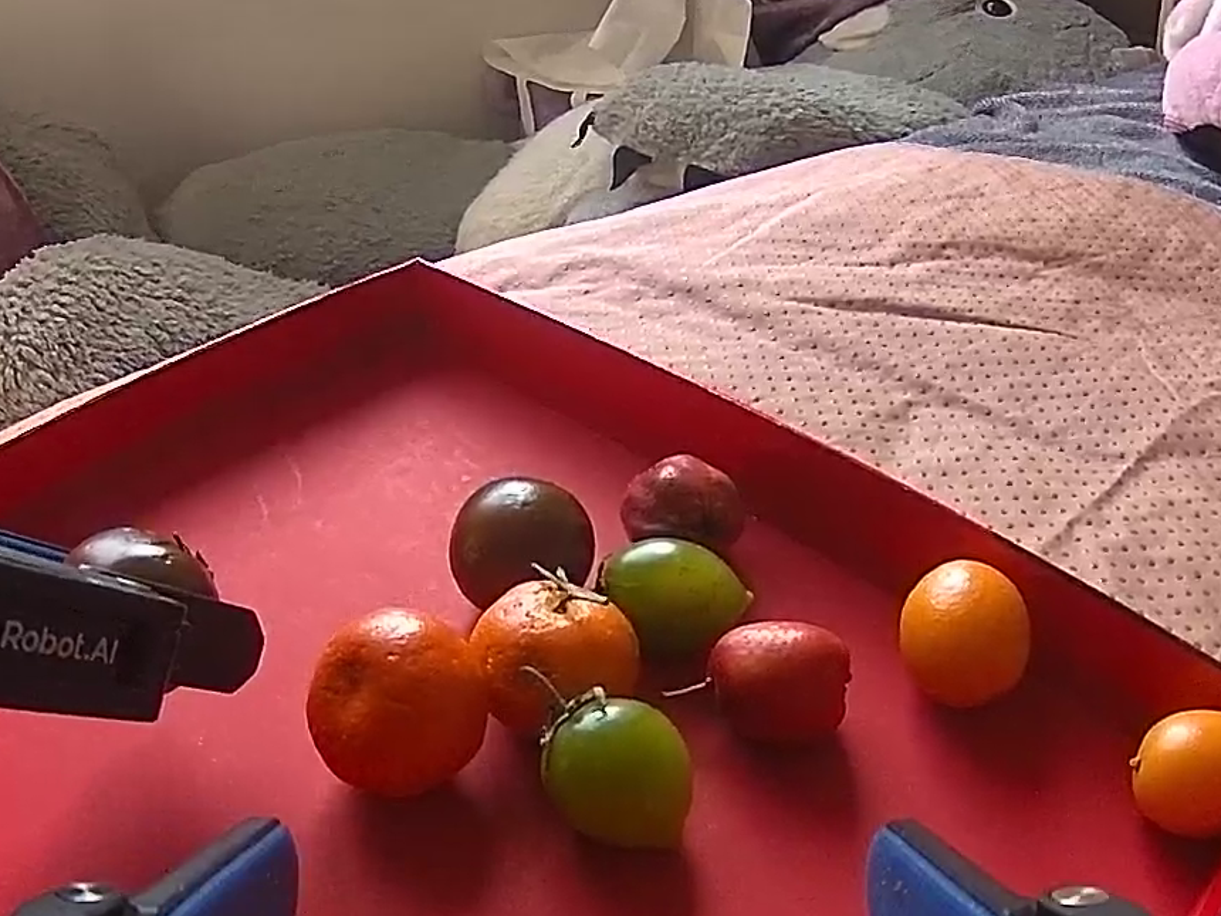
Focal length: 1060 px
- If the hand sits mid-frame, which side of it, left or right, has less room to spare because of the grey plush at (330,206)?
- Left
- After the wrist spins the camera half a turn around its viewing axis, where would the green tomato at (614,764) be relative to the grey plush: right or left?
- Left
